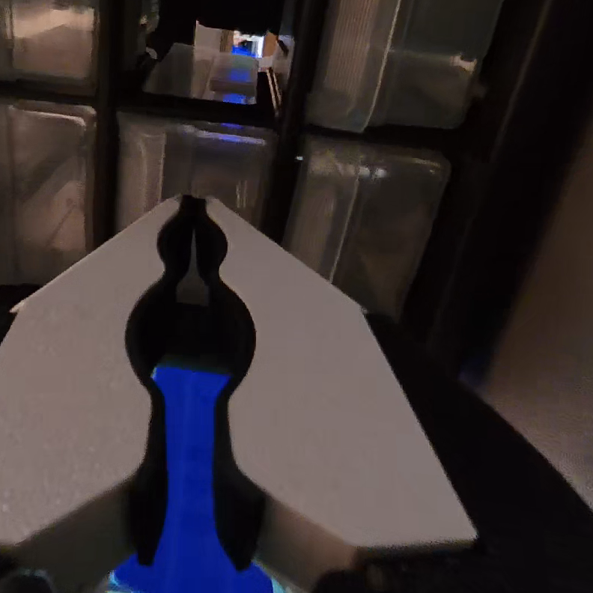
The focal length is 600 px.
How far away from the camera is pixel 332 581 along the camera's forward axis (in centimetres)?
6.4

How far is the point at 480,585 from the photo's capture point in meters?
0.067

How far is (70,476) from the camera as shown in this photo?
6.8cm

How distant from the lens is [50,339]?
3.41 inches

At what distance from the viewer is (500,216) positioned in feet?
0.508

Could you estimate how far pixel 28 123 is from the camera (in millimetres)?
141

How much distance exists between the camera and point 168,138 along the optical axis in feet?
0.486

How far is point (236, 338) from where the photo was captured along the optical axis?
9.8 cm

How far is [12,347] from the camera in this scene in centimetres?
8.4
